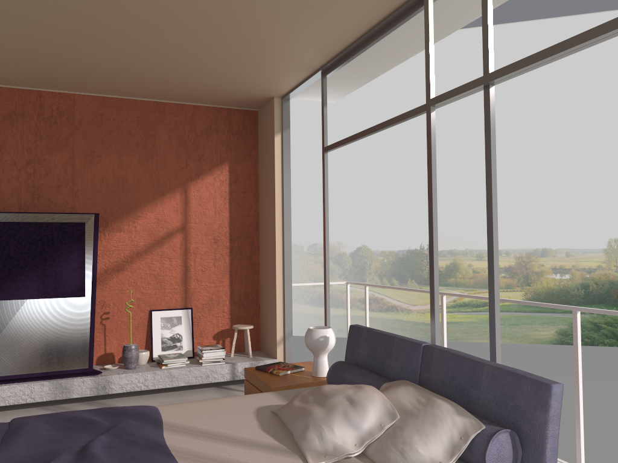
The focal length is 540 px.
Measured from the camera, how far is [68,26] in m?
4.02

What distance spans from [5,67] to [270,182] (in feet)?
9.08

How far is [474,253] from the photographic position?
21.4 meters

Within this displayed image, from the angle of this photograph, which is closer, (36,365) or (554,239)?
(36,365)

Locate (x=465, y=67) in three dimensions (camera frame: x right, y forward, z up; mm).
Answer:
(6364, 21748, 6683)

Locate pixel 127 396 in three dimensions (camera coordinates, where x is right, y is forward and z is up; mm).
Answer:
(-1841, 5414, -1670)

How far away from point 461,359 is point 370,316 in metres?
20.3

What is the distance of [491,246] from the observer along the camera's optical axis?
298cm

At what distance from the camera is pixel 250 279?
6.33 metres

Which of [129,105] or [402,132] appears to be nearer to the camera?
[129,105]

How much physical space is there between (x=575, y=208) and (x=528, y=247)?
224 centimetres

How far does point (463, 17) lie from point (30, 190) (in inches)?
174

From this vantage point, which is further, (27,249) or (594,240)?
(594,240)

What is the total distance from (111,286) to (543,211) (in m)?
18.8

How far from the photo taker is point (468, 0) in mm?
3682

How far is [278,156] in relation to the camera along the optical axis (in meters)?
5.91

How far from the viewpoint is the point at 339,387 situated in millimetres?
2734

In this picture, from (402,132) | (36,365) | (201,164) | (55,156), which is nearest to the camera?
(36,365)

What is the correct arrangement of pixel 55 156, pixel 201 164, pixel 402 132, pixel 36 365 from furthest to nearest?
pixel 402 132, pixel 201 164, pixel 55 156, pixel 36 365

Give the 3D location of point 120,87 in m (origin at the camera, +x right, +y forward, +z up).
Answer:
(-1.94, 5.50, 1.49)

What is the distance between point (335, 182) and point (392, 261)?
4.17 metres

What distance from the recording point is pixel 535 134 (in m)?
20.9

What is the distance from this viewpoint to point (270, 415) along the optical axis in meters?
2.89
